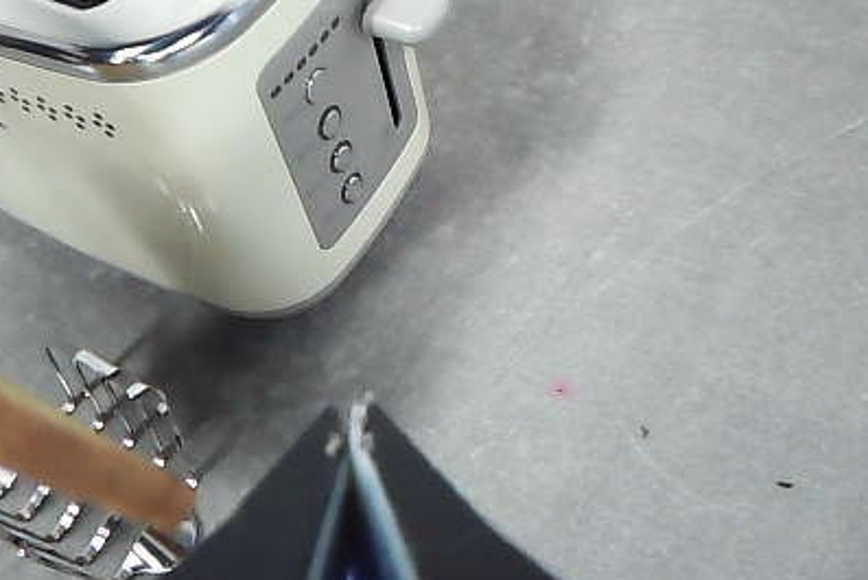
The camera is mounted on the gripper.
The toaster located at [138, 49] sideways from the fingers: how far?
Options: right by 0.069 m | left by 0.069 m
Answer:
left by 0.069 m
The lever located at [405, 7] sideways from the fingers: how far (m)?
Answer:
right by 0.019 m
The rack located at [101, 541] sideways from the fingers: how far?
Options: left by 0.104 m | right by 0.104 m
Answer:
left by 0.104 m
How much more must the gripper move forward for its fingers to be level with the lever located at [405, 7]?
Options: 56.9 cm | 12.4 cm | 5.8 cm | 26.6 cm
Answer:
26.6 cm
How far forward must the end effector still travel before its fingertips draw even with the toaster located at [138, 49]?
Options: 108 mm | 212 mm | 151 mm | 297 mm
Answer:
212 mm
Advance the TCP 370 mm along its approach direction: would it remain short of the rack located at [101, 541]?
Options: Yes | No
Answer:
No
